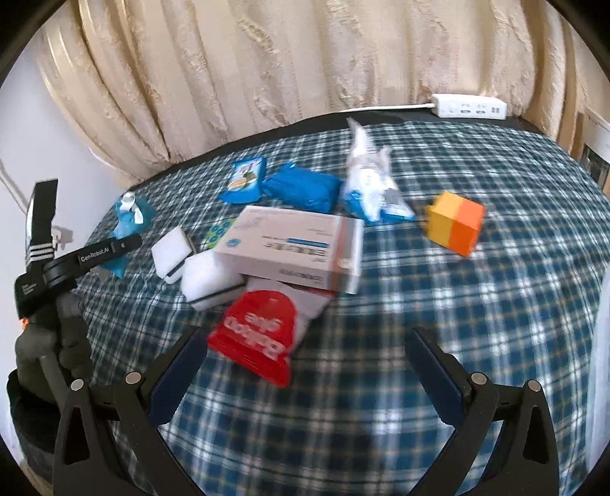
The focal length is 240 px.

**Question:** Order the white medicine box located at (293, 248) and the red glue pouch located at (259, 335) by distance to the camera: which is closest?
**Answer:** Depth-wise, of the white medicine box located at (293, 248) and the red glue pouch located at (259, 335), the nearer is the red glue pouch.

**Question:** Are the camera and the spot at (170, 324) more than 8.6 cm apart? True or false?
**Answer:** true

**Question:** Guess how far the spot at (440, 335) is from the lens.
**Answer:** The image puts the spot at (440, 335) at a depth of 12.6 cm.

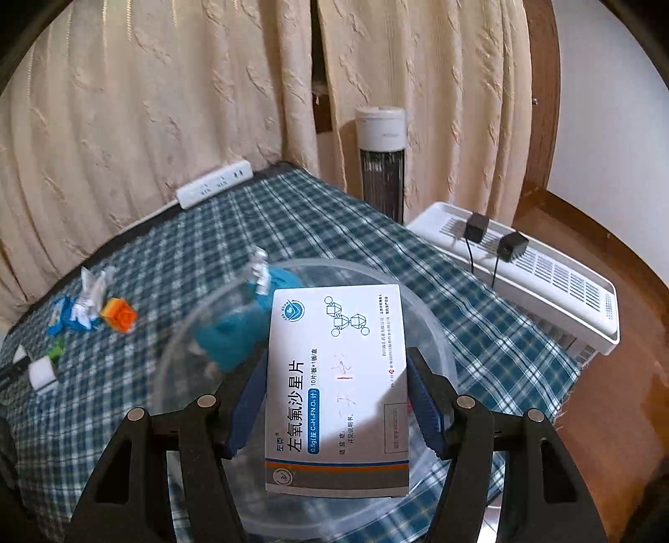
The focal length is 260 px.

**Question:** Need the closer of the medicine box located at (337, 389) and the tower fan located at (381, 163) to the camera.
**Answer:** Between the medicine box located at (337, 389) and the tower fan located at (381, 163), the one more in the foreground is the medicine box.

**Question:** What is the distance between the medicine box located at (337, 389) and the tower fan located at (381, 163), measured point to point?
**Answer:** The direct distance between the medicine box located at (337, 389) and the tower fan located at (381, 163) works out to 59.5 cm.

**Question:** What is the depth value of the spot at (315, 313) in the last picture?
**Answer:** The camera sees the spot at (315, 313) in the last picture at a depth of 12.0 cm.

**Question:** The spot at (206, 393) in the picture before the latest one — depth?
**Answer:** The distance from the camera to the spot at (206, 393) in the picture before the latest one comes out to 13.9 cm.

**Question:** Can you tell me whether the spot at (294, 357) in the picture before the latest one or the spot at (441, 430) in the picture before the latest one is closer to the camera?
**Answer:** Between the spot at (294, 357) in the picture before the latest one and the spot at (441, 430) in the picture before the latest one, the one more in the foreground is the spot at (441, 430) in the picture before the latest one.

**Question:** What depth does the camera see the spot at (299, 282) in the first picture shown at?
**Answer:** The camera is separated from the spot at (299, 282) in the first picture shown by 15.6 cm.

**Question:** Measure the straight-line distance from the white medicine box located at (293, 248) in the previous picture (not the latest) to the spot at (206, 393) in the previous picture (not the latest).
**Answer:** Measured point to point, the white medicine box located at (293, 248) in the previous picture (not the latest) and the spot at (206, 393) in the previous picture (not the latest) are 12.4 cm apart.

